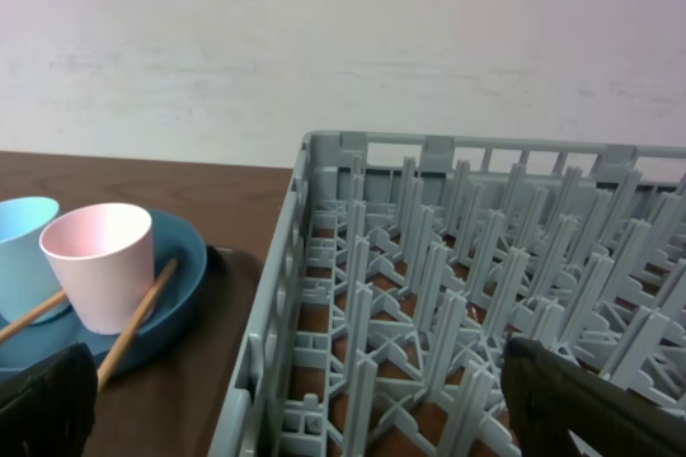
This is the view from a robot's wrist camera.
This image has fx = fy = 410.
Q1. Distance from the end of the fingers to the cup at 97,240, please. Use cm.
A1. Roughly 27.5 centimeters.

